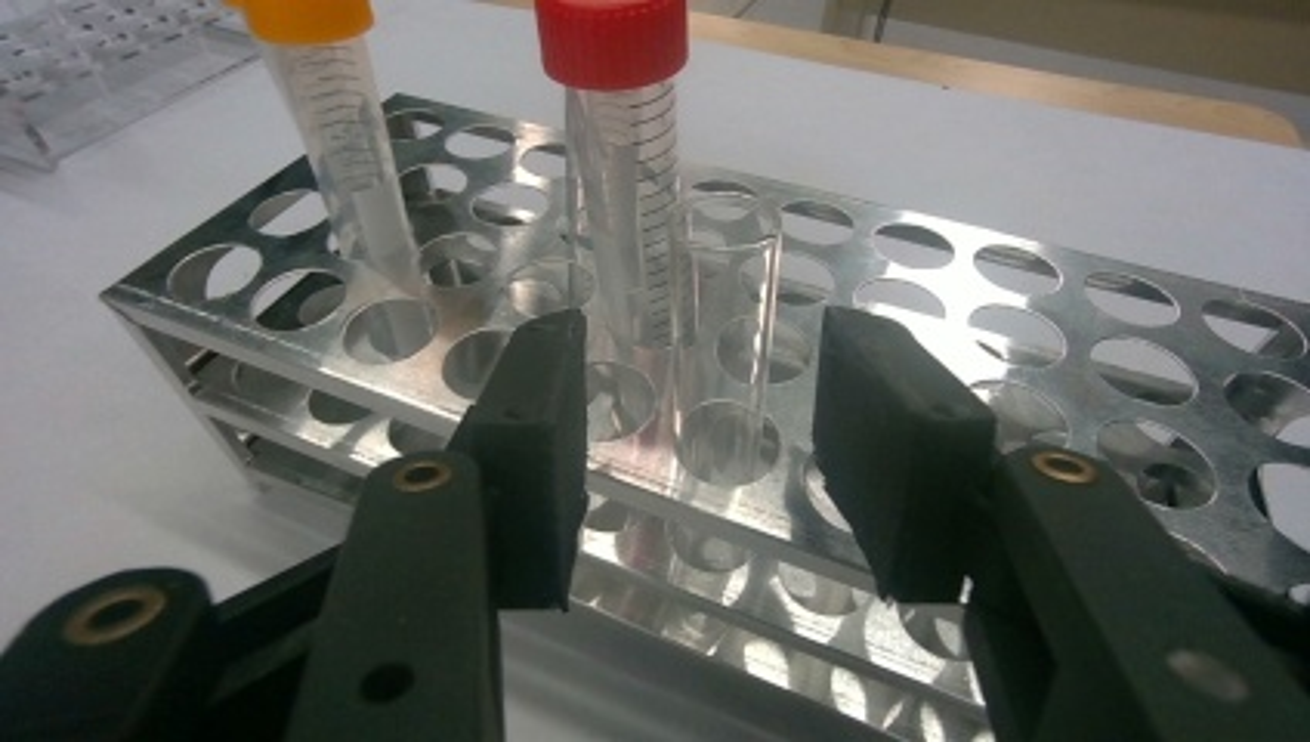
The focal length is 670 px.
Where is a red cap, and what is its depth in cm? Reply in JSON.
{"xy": [613, 38], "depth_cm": 8.8}
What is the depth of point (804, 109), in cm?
35.6
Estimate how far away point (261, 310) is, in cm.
13.8
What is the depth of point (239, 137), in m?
0.324
